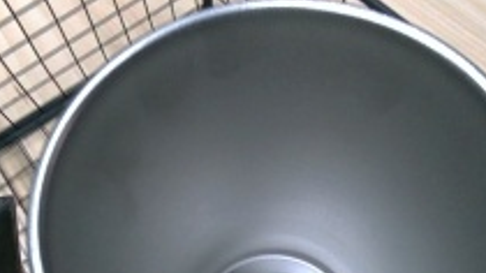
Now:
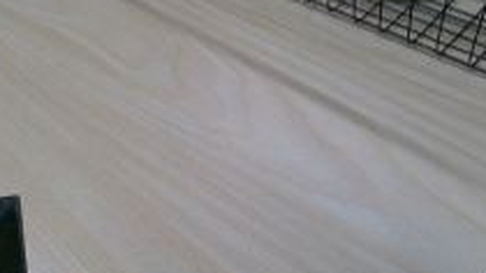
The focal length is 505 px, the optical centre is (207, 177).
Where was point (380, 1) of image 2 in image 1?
out of view
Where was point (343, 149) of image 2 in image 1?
out of view
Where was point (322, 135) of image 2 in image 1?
out of view
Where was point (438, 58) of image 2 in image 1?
out of view
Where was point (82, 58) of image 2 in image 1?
out of view
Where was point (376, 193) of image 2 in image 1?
out of view
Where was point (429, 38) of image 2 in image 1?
out of view
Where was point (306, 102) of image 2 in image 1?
out of view
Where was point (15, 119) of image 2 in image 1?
out of view
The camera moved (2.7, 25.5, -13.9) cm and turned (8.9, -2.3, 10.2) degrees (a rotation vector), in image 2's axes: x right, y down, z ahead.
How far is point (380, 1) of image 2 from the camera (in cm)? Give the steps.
Same point in image 1: out of view, so can't triangulate
Depth by eye ≈ 21.9 cm
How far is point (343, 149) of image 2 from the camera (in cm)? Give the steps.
Same point in image 1: out of view, so can't triangulate
Depth by eye ≈ 18.3 cm
